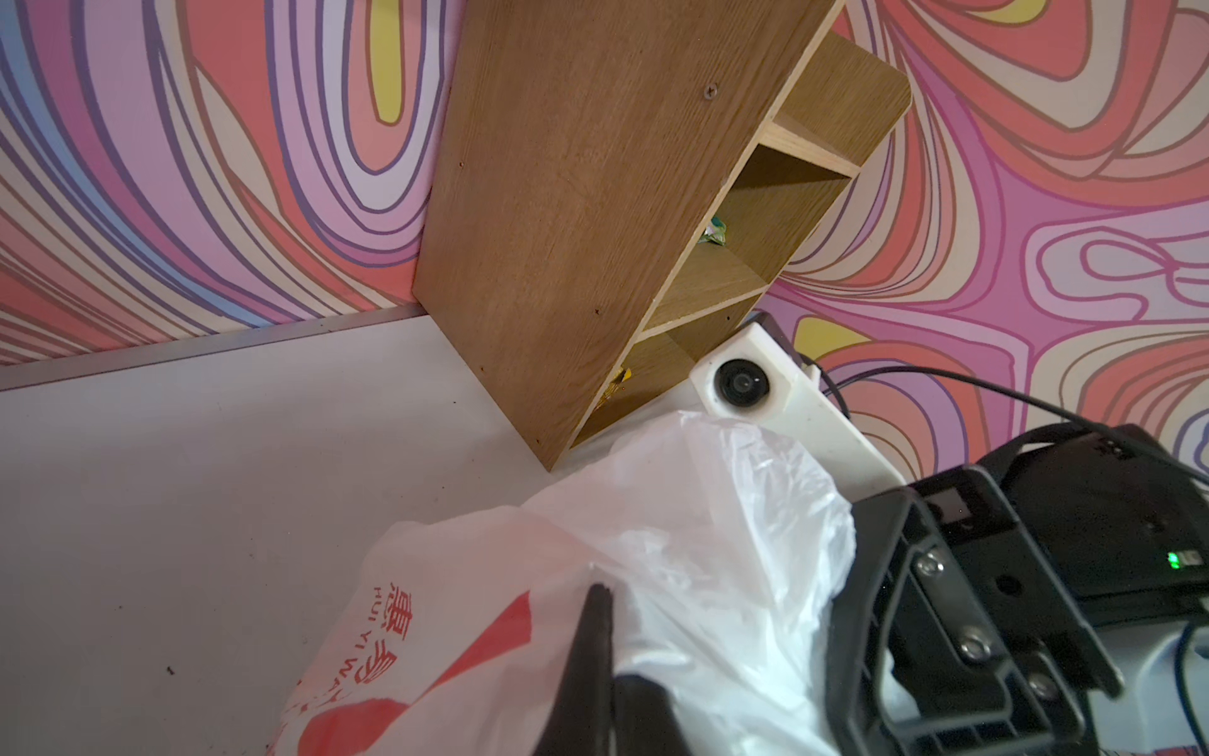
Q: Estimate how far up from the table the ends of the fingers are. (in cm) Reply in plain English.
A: The tips are 24.4 cm up.
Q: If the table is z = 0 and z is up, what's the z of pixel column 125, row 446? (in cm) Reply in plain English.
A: It's 0.0 cm up.
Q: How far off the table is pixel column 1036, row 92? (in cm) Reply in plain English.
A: Its height is 45.1 cm.
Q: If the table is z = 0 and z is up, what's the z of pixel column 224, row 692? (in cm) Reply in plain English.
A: It's 0.0 cm up.
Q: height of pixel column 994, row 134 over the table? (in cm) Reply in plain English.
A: Its height is 40.8 cm.
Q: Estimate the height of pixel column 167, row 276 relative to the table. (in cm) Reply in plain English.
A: It's 4.2 cm up.
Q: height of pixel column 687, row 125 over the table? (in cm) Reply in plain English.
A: Its height is 30.0 cm.
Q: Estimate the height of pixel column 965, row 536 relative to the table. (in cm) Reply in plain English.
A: Its height is 26.9 cm.
